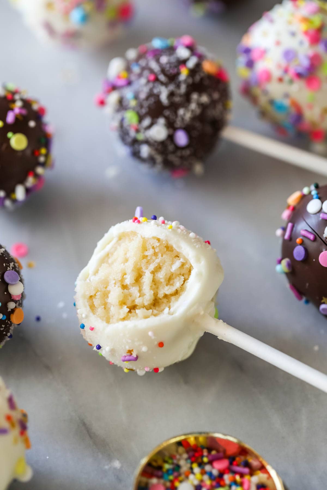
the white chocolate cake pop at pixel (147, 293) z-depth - 18.2 centimetres
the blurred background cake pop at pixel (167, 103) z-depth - 21.4 centimetres
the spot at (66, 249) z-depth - 22.8 centimetres
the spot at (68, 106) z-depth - 25.9 centimetres
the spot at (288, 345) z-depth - 20.8 centimetres
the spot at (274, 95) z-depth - 22.5 centimetres
